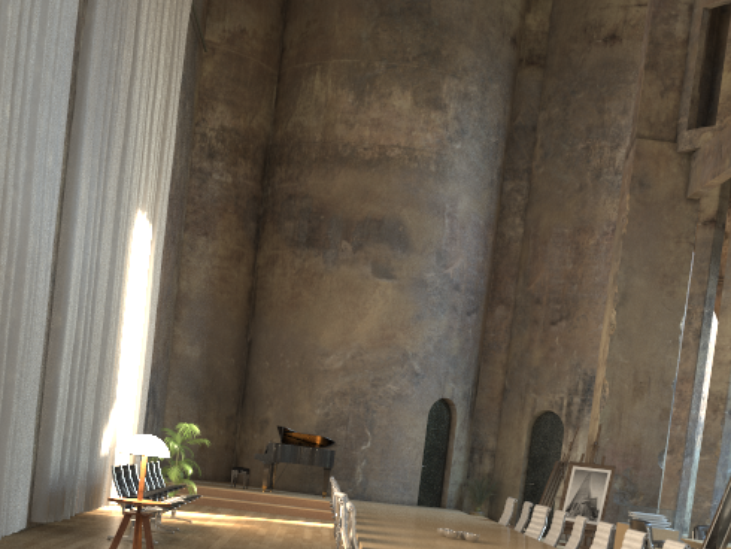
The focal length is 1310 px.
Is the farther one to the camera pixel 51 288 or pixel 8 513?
pixel 51 288

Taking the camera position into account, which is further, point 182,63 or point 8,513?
point 182,63

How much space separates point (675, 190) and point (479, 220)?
7734mm

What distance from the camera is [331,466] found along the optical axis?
25135 millimetres

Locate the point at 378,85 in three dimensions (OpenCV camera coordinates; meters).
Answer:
(0.24, -3.63, 27.29)

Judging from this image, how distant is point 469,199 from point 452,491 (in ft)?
19.7

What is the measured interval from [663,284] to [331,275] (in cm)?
832

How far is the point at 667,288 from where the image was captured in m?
20.4

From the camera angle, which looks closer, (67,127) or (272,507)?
(67,127)

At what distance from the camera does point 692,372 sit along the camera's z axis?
21212 mm

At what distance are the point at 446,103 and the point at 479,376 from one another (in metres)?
5.67

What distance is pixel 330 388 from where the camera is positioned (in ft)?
87.1

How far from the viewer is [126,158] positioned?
17945 millimetres

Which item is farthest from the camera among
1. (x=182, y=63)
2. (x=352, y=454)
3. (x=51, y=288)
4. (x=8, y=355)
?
(x=352, y=454)

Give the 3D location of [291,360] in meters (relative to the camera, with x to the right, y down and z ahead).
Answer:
(-1.51, 1.73, 26.96)

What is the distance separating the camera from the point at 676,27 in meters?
21.0

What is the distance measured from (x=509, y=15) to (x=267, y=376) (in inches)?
350

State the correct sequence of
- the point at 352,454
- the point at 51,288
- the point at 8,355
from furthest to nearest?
1. the point at 352,454
2. the point at 51,288
3. the point at 8,355

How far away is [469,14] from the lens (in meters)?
27.8

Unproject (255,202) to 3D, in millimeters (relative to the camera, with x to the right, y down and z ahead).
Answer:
(-2305, -1466, 28416)

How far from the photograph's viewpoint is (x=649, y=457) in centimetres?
2005

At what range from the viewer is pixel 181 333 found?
26.8 meters

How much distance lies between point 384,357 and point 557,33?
7915mm
